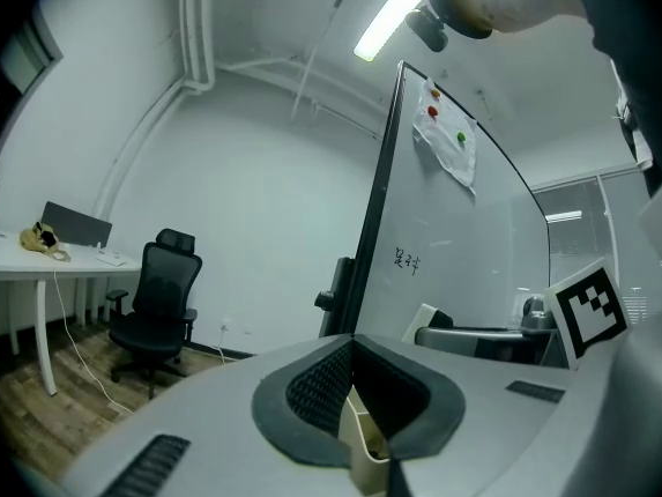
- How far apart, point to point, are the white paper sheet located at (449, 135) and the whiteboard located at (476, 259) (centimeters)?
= 29.6
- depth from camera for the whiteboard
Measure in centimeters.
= 33.0
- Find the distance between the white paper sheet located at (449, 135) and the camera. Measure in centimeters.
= 34.2
